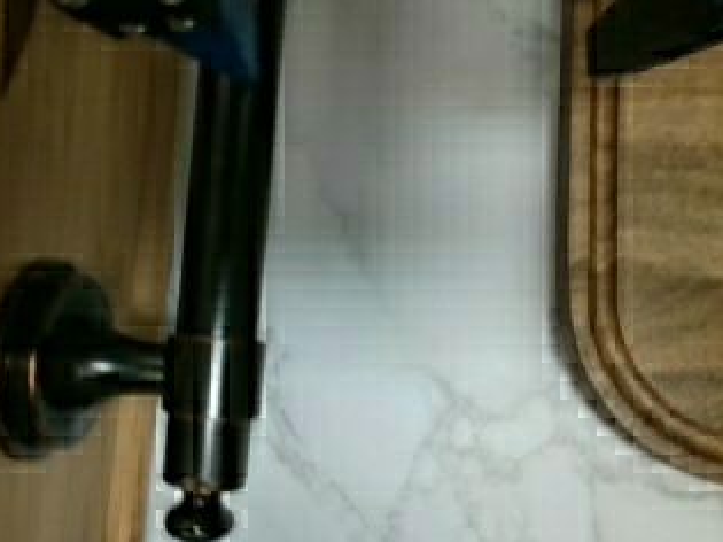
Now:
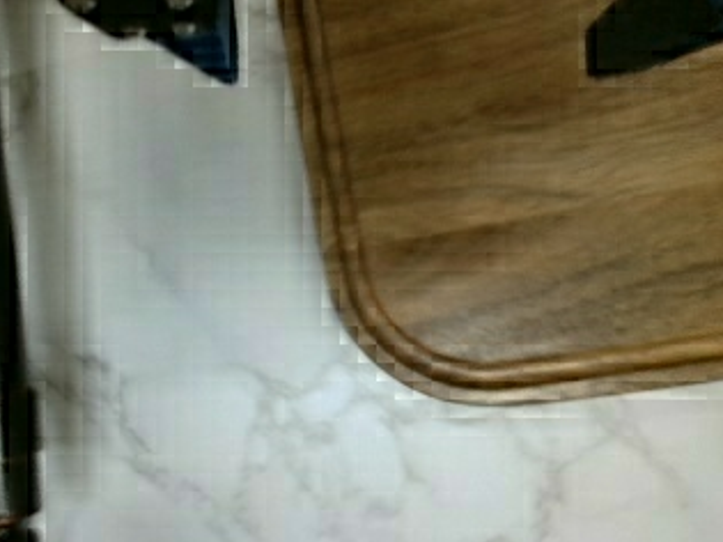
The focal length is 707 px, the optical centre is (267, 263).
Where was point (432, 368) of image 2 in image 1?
[671, 427]
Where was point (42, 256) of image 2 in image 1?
hidden
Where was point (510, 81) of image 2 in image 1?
out of view
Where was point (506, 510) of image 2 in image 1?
out of view
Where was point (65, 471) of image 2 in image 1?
hidden
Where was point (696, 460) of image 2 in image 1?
out of view
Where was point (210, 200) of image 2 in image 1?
[430, 182]
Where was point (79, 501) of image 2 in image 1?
hidden
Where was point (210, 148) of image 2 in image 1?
[443, 124]
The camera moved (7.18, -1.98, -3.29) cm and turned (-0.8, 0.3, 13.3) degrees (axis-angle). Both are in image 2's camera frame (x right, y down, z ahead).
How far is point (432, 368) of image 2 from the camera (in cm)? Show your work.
Same point in image 1: (671, 427)
Lens distortion: small
With the camera's turn undone = (671, 427) rotated by (0.8, -0.3, -13.3) degrees = (691, 320)
Shift in x = 691 - 432 = 259 px
Pixels from centre = 691 - 267 = 424 px
Depth = (focal length * move right - pixels from centre * move ahead) / shift = (707 * 7.18 - 424 * (-3.29)) / 259 = (5076.26 - (-1394.96)) / 259 = 6471.22 / 259 = 25.0 cm
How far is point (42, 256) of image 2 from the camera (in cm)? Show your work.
Same point in image 1: hidden, so can't triangulate
Depth by eye ~ 30.2 cm
